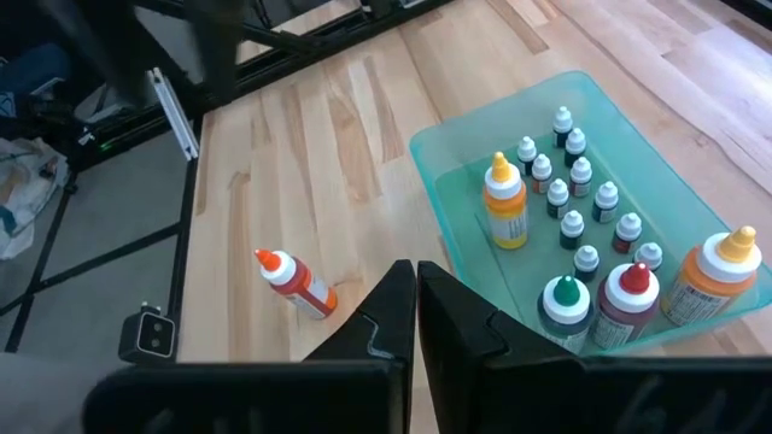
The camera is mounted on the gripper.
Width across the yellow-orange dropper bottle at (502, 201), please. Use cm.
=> It's about 3.3 cm across.
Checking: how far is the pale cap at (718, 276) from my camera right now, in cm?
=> Somewhere near 23.2 cm.
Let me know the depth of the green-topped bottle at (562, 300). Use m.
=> About 0.242 m.
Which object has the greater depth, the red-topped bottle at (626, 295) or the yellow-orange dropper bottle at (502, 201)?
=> The farther one is the yellow-orange dropper bottle.
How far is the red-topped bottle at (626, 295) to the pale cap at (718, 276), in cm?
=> Close to 5.4 cm.
